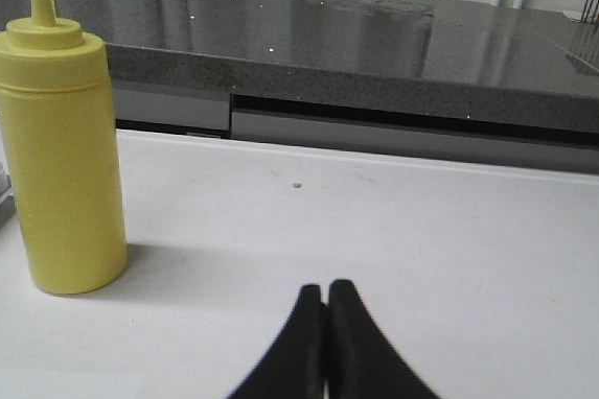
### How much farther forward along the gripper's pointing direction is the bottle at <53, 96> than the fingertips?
176 millimeters

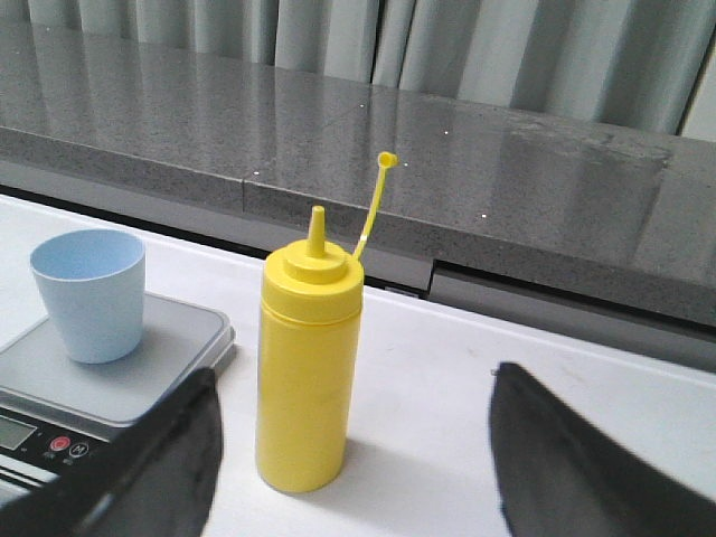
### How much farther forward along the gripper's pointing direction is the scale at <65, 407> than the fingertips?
221 millimeters

